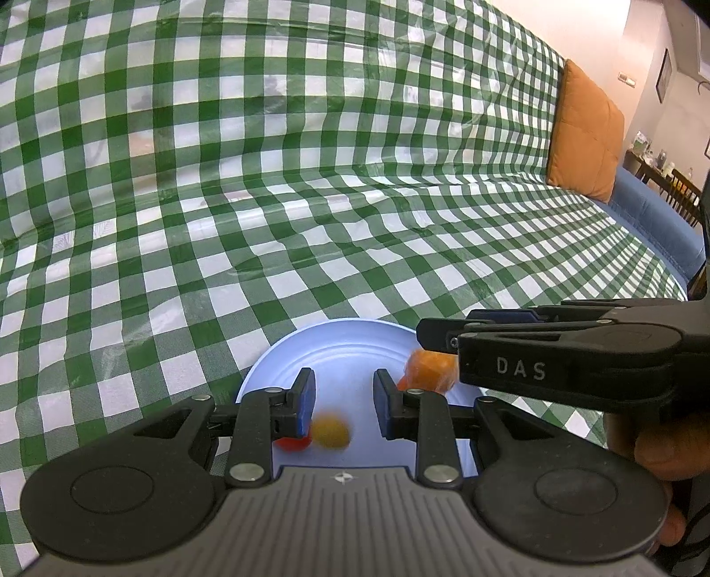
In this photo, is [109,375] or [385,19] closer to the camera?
[109,375]

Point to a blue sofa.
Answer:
[656,218]

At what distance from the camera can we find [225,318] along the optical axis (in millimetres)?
278

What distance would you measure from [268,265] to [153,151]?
0.219 meters

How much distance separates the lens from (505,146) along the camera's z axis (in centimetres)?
67.1

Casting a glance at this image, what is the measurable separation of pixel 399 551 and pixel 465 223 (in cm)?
51.6

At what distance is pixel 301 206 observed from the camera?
0.411 meters

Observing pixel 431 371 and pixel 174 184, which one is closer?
pixel 431 371

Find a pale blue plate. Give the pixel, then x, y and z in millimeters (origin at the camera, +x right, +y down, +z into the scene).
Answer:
[337,346], at (-8, 42, 272)

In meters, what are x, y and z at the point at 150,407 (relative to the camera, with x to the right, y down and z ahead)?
(-0.148, 0.084, 0.207)

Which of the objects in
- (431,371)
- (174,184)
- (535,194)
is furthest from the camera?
(535,194)

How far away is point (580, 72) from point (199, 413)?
3.900ft

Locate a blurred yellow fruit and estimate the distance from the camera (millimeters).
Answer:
[331, 432], 218 millimeters

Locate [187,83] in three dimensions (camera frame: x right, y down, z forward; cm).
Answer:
(-19.5, -25.9, 30.6)

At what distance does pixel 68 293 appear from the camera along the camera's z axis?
24.7cm

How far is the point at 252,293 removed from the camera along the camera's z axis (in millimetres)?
303

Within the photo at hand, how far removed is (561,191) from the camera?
2.523 ft

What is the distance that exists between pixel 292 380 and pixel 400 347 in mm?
96

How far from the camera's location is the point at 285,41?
340 millimetres

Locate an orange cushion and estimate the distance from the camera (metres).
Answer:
[586,132], 0.745 metres

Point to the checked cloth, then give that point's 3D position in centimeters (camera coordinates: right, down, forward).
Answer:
[266, 222], at (-9.5, -8.8, 37.9)

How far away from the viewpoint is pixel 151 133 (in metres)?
0.317

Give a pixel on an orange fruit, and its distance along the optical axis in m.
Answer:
(428,371), 0.208 m
